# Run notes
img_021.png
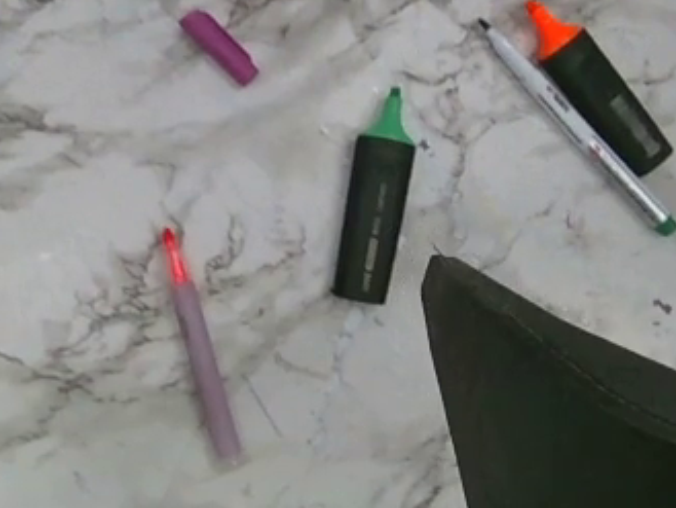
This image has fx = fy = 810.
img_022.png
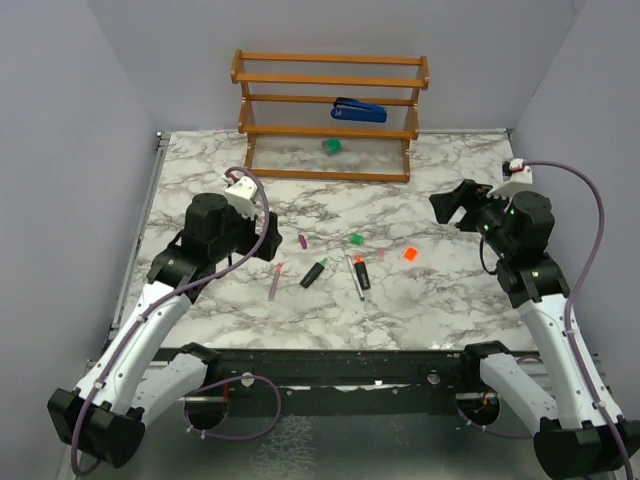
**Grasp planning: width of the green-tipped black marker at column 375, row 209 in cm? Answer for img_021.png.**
2.6

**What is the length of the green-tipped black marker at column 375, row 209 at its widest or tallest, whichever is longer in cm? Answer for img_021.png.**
9.9

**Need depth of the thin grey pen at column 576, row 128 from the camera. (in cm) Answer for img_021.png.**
38.1

